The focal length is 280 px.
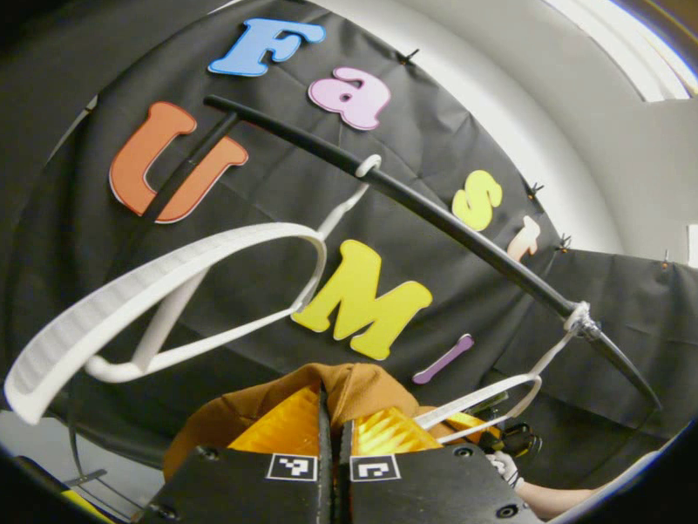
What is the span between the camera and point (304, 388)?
5.04 inches

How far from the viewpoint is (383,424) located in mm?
98

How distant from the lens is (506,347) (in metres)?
0.90

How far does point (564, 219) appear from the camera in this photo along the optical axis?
1.09 metres

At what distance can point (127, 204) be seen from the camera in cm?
47.1

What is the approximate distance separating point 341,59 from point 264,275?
67.9 centimetres

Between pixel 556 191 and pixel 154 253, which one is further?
pixel 556 191

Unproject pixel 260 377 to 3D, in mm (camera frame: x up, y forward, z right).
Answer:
(-324, 618, -215)

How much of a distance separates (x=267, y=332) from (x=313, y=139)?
519 mm

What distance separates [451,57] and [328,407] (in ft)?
4.88

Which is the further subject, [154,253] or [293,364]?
[293,364]

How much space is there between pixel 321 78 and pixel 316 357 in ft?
2.62

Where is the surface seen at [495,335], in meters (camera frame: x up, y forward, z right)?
(-0.295, 0.876, 0.518)

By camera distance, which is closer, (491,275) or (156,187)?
(156,187)

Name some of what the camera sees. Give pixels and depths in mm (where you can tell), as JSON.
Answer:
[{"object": "empty white hanger", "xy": [173, 296]}, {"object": "brown garment", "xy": [236, 413]}, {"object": "black rail", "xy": [409, 201], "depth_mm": 198}]

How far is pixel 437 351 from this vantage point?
79.2cm

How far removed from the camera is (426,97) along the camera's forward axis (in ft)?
2.26

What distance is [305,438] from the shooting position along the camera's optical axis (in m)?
0.08
